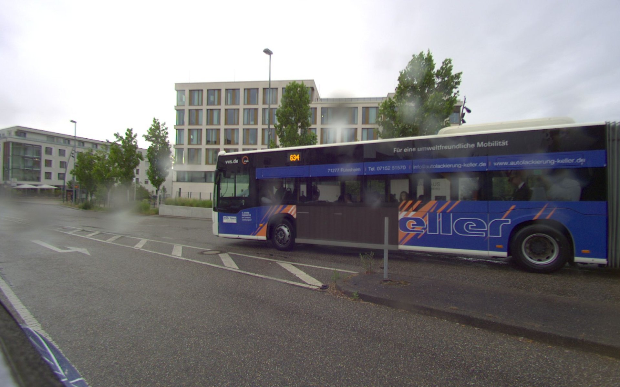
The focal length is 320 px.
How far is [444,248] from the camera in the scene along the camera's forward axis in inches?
274

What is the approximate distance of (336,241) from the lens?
8.09 metres

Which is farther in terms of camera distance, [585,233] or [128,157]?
[128,157]

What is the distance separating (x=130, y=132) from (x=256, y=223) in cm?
2590

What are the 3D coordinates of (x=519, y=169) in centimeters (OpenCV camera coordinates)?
(422, -44, 636)

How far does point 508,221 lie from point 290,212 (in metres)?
5.00

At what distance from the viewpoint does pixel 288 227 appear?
888 cm

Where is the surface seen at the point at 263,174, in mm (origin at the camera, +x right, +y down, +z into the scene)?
(-1205, -497, 9179)

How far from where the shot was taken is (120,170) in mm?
33292

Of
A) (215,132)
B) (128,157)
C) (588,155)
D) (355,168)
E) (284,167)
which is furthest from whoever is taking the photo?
(215,132)

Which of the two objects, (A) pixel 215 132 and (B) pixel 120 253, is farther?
(A) pixel 215 132

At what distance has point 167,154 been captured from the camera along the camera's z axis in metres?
25.8

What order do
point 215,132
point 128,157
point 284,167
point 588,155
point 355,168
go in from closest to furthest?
point 588,155, point 355,168, point 284,167, point 128,157, point 215,132

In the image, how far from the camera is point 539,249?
20.7 feet

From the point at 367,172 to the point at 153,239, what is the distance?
8.49 meters

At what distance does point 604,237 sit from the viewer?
19.0 feet

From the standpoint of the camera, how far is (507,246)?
6.42 m

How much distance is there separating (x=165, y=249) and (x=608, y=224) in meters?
10.2

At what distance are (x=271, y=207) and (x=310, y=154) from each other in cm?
177

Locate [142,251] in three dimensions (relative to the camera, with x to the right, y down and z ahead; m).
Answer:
(-4.59, 1.62, 9.07)

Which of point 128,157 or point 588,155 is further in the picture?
point 128,157

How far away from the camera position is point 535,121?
6465 mm

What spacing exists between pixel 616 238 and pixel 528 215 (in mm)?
1341
